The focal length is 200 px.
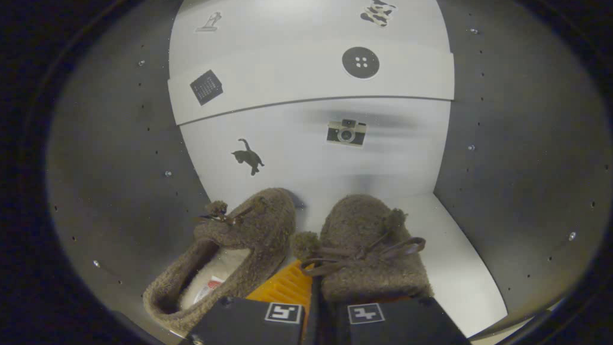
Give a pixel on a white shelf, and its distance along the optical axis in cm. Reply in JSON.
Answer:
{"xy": [310, 81], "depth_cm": 18.1}

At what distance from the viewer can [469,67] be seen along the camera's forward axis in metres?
0.12

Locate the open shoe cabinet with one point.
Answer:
(513, 138)

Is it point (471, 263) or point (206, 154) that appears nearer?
point (471, 263)

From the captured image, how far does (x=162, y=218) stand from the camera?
0.570ft

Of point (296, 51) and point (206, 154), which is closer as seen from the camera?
point (296, 51)

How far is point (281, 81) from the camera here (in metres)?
0.18

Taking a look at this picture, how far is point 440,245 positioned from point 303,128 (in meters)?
0.22

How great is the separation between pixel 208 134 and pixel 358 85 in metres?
0.18

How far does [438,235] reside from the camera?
18.7cm

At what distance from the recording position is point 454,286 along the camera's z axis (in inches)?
4.80

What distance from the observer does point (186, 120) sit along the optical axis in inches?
8.07

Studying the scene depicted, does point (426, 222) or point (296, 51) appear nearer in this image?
point (296, 51)

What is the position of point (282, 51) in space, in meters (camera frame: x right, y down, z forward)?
(-0.028, -0.143, 0.164)

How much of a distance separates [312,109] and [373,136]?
0.08 meters

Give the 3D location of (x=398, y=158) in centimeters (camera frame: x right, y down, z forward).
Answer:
(11.3, -2.1, 22.3)

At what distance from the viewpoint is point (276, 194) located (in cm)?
22.3

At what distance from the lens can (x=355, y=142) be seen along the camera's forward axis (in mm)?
216
